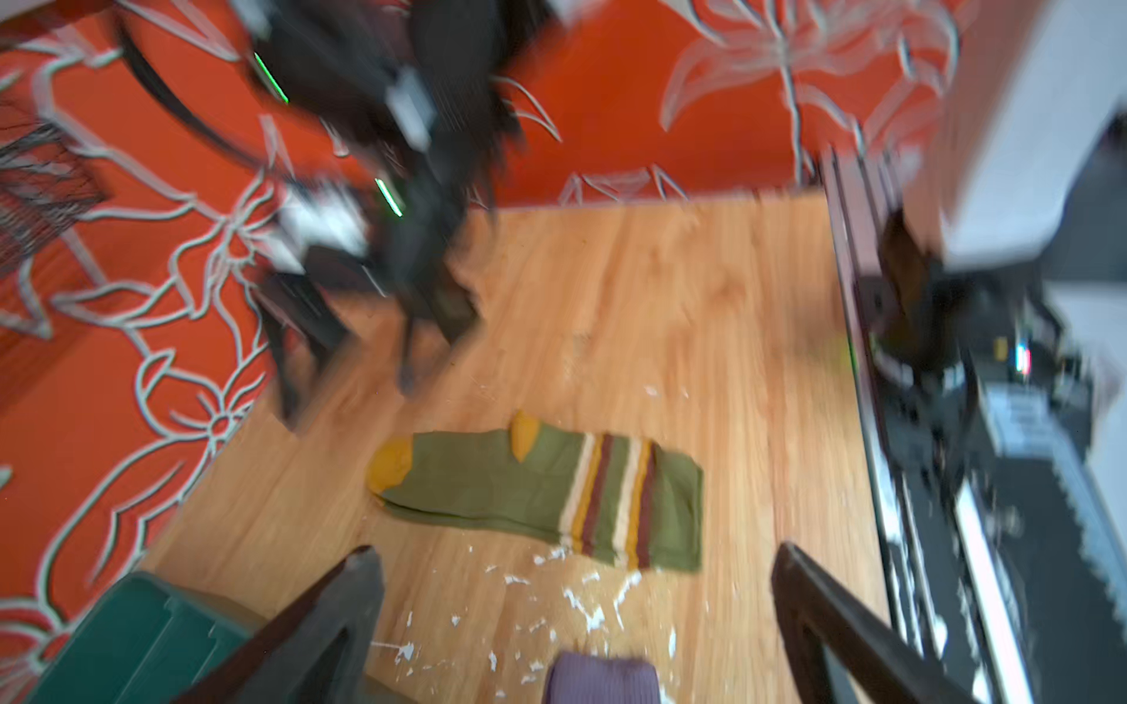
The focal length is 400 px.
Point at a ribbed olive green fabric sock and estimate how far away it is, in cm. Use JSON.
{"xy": [604, 494], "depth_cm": 34.5}
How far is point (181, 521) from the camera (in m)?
0.454
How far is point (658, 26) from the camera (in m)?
0.478
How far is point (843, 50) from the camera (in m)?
0.455
